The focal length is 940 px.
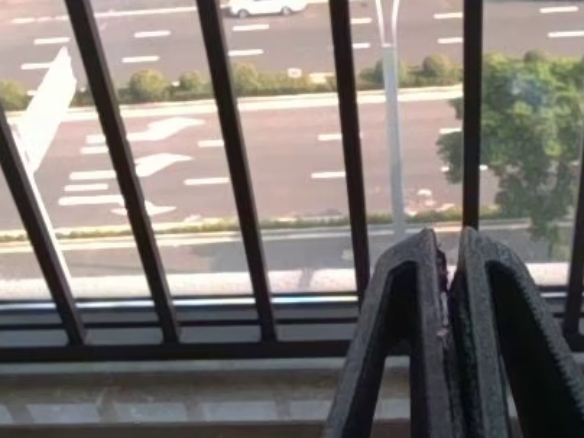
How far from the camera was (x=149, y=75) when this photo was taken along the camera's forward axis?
1.132 m

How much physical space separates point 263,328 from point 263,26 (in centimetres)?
42.6

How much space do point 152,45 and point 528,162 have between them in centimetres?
47.5

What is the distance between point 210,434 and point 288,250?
272mm

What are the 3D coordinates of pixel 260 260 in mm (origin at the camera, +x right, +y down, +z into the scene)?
(-35, 58, 1270)

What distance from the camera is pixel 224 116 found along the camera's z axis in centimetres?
114.4

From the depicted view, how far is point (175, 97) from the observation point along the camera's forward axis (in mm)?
1147

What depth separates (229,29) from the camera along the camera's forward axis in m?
1.084

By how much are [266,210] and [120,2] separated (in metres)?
0.325

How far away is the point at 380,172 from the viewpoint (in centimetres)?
120.4

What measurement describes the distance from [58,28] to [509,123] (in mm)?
533

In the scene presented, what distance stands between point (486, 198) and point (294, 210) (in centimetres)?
25.1

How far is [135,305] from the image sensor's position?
138.2cm

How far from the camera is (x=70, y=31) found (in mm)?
1106

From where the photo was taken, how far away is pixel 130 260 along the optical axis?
133.9 centimetres

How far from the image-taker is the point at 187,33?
109.0 cm

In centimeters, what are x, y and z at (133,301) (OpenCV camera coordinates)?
(-22.3, 12.2, 139.2)

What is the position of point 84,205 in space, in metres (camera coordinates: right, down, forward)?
(-0.267, -0.015, 1.278)
